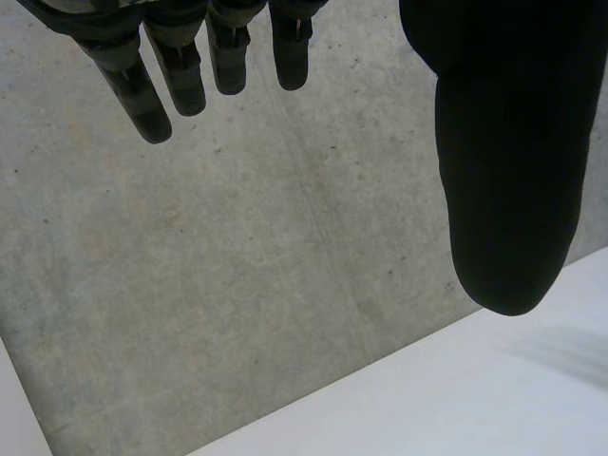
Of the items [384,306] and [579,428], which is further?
[384,306]

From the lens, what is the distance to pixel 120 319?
25.29 inches

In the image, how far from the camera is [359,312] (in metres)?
0.739

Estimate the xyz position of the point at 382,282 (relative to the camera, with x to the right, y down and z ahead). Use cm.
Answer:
(15.6, 10.4, 75.1)

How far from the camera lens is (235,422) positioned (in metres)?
0.681

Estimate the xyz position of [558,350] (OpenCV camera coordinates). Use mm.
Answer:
(391, 184, 570)

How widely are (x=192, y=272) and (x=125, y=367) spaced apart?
0.649 feet

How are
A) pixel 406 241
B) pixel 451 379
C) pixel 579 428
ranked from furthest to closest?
pixel 406 241 > pixel 451 379 > pixel 579 428

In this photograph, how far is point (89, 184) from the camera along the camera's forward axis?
2.082 ft

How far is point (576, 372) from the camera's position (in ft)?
1.663

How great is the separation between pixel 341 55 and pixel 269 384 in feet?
2.140

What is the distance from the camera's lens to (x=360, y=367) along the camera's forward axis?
2.412 ft

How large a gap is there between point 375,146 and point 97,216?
1.746 feet

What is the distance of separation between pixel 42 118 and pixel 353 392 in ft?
2.338

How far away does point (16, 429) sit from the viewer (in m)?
0.550

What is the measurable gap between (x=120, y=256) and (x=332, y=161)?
424mm

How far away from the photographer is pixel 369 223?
74.6 centimetres

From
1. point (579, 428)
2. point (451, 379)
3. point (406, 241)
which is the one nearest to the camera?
point (579, 428)

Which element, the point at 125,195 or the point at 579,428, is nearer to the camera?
the point at 579,428

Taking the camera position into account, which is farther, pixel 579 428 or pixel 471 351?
pixel 471 351

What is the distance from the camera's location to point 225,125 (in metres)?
0.686

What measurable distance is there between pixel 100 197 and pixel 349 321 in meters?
0.508

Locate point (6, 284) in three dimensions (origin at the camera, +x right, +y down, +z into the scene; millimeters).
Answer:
(-489, 88, 605)
